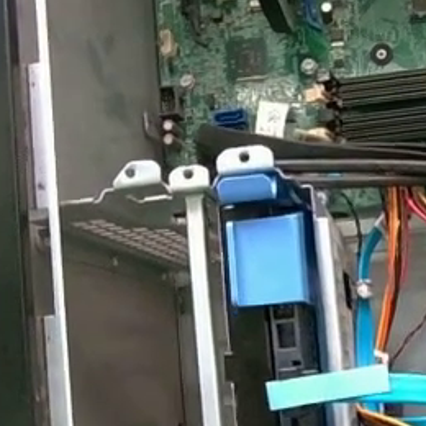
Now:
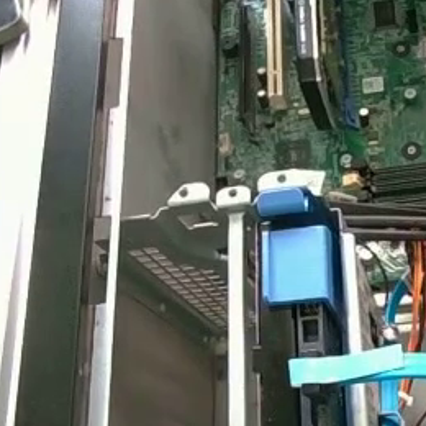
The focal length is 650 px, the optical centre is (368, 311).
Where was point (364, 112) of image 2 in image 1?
[327, 7]
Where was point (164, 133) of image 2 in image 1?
[95, 49]
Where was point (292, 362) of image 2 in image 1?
[270, 385]
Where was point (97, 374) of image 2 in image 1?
[56, 394]
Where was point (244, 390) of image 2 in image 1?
[219, 402]
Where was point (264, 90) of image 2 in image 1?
out of view
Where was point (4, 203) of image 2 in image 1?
out of view
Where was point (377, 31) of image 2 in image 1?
out of view
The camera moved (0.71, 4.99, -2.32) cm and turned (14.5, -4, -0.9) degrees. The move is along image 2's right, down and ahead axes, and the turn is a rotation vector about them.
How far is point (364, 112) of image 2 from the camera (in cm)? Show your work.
In image 1: (327, 7)
Lens distortion: small
With the camera's turn undone = (327, 7) rotated by (-14.5, 4, 0.9) degrees = (377, 190)
Disparity in y = 190 - 112 = 78 px
Pixels from centre = 190 - 311 = -121 px
Depth = (focal length × move down - pixels from centre × move ahead) / disparity = (650 × 4.99 - (-121) × (-2.32)) / 78 = (3243.5 - 280.72) / 78 = 2962.78 / 78 = 38.0 cm
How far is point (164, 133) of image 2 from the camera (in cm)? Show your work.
In image 1: (95, 49)
Lens distortion: small
With the camera's turn undone = (95, 49) rotated by (-14.5, 4, 0.9) degrees = (165, 227)
Disparity in y = 227 - 133 = 94 px
Pixels from centre = 227 - 311 = -84 px
Depth = (focal length × move down - pixels from centre × move ahead) / disparity = (650 × 4.99 - (-84) × (-2.32)) / 94 = (3243.5 - 194.88) / 94 = 3048.62 / 94 = 32.4 cm
